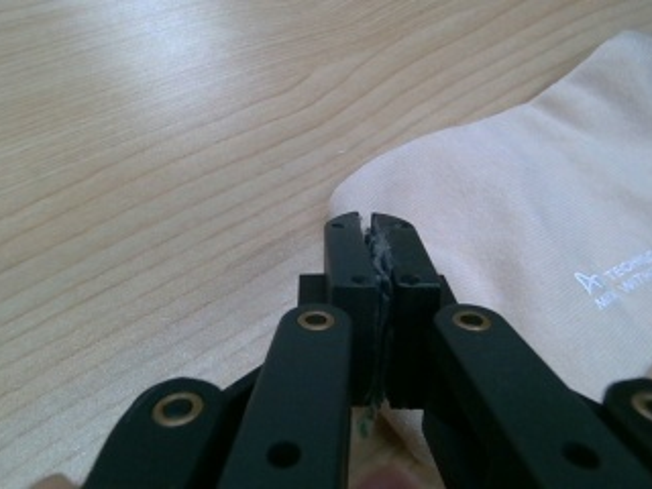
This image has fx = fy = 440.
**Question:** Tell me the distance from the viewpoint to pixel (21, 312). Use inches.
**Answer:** 4.1

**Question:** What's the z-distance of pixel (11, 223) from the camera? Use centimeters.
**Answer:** 11.5

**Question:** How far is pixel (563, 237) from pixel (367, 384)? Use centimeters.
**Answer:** 7.9

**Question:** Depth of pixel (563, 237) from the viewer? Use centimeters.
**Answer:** 12.4

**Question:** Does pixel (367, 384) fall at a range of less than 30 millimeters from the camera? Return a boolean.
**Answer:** false

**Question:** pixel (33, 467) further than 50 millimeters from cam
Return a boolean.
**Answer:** true

